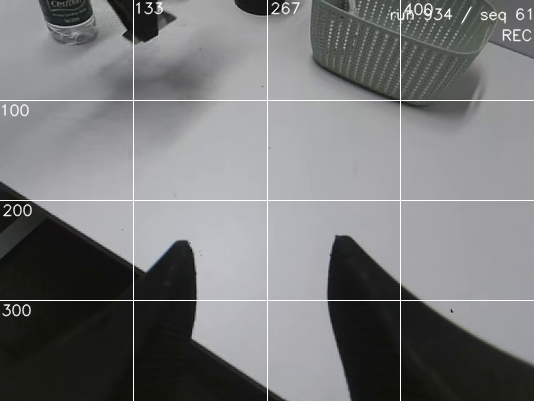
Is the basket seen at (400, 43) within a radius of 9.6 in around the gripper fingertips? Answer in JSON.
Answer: {"answer": false}
